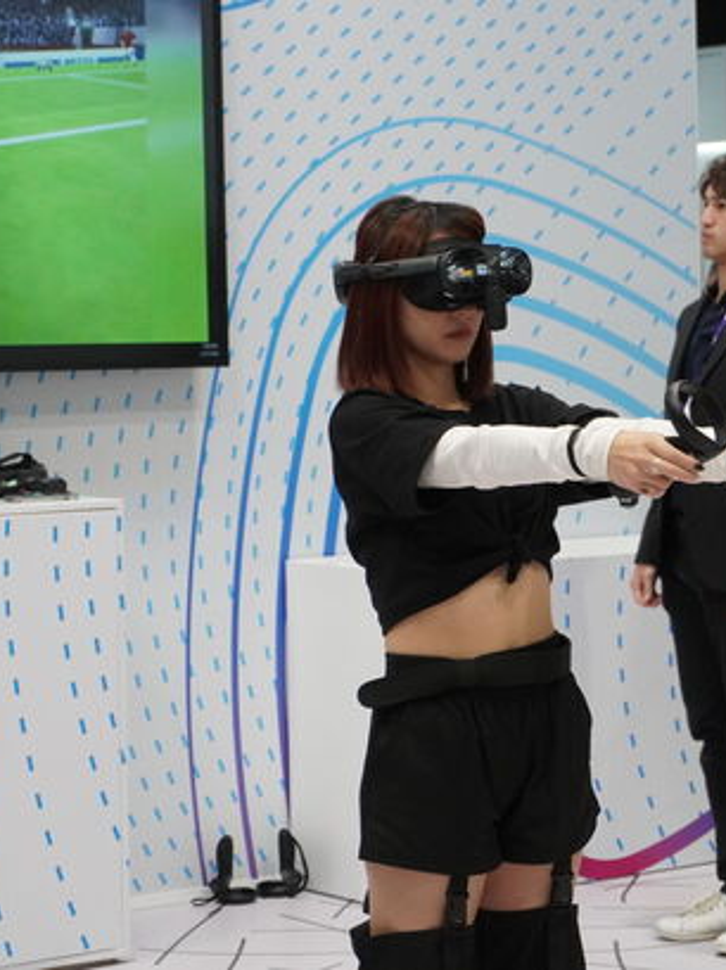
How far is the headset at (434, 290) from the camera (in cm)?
421.0
